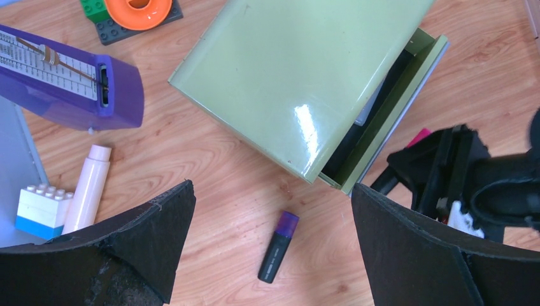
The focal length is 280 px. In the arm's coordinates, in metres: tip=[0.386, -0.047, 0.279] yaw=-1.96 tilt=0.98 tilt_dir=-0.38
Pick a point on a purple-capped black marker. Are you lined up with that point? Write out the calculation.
Purple-capped black marker: at (280, 241)
Spot straight below the gripper: (273, 183)
Error right in the image ~ 0.011 m
Error up in the image ~ -0.084 m
Image right, in the arm's axes = (cos(yaw), sin(yaw)) = (cos(-1.96), sin(-1.96)) = (-0.379, -0.925)
Image up, in the arm's axes = (-sin(yaw), cos(yaw)) = (0.925, -0.379)
Move = error right * image right + error up * image up = 0.011 * (-0.379, -0.925) + (-0.084) * (0.925, -0.379) = (-0.082, 0.022) m
New position = tip + move = (0.386, -0.047) + (-0.082, 0.022) = (0.304, -0.025) m
Distance to move = sqrt((-0.082)**2 + 0.022**2) = 0.085 m
Lined up (within 0.02 m)? 0.085 >= 0.02, so no
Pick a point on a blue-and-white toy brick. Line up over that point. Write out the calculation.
Blue-and-white toy brick: at (44, 200)
Spot straight below the gripper: (273, 183)
Error right in the image ~ -0.311 m
Error up in the image ~ -0.029 m
Image right, in the arm's axes = (cos(yaw), sin(yaw)) = (cos(-1.96), sin(-1.96)) = (-0.379, -0.925)
Image up, in the arm's axes = (-sin(yaw), cos(yaw)) = (0.925, -0.379)
Move = error right * image right + error up * image up = -0.311 * (-0.379, -0.925) + (-0.029) * (0.925, -0.379) = (0.091, 0.299) m
New position = tip + move = (0.386, -0.047) + (0.091, 0.299) = (0.477, 0.252) m
Distance to move = sqrt(0.091**2 + 0.299**2) = 0.313 m
Lined up already (within 0.02 m)? 0.313 >= 0.02, so no
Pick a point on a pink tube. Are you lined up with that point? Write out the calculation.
Pink tube: at (85, 203)
Spot straight below the gripper: (273, 183)
Error right in the image ~ -0.262 m
Error up in the image ~ -0.033 m
Image right, in the arm's axes = (cos(yaw), sin(yaw)) = (cos(-1.96), sin(-1.96)) = (-0.379, -0.925)
Image up, in the arm's axes = (-sin(yaw), cos(yaw)) = (0.925, -0.379)
Move = error right * image right + error up * image up = -0.262 * (-0.379, -0.925) + (-0.033) * (0.925, -0.379) = (0.069, 0.255) m
New position = tip + move = (0.386, -0.047) + (0.069, 0.255) = (0.455, 0.208) m
Distance to move = sqrt(0.069**2 + 0.255**2) = 0.264 m
Lined up (within 0.02 m)? 0.264 >= 0.02, so no
